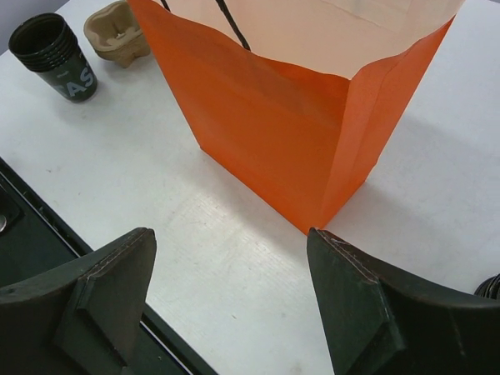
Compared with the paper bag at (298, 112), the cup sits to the left in the photo.
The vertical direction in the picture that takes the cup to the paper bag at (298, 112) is down.
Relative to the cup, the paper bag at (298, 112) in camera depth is closer.
